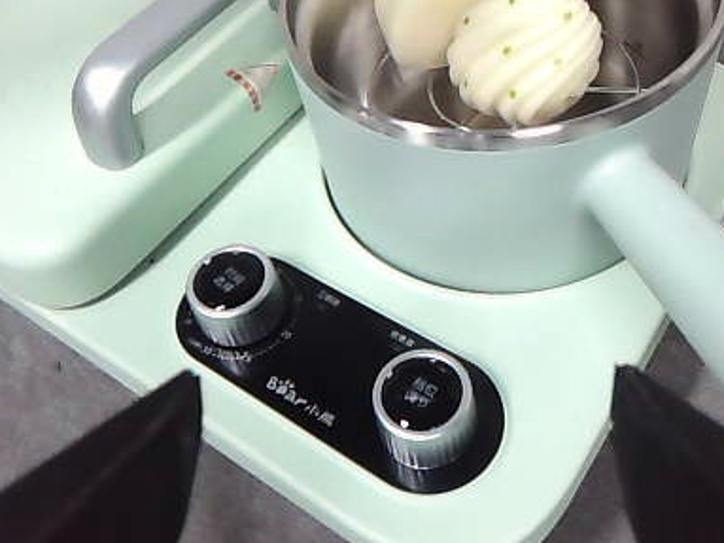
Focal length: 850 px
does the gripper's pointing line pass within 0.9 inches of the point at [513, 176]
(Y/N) N.
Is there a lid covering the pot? No, the pot is open.
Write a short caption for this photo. A robot gripper hovers over a mint-green cooker with pale buns or similar food in its pot.
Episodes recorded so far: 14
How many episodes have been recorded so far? 14 episodes
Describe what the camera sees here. A pale green countertop cooking appliance with a matching pot sits on a grey surface. Two pale food items, one of them swirled with green specks, rest on a wire rack inside the open pot. A black control panel with two silver-rimmed knobs is at the front, and dark gripper fingers show at the lower corners.
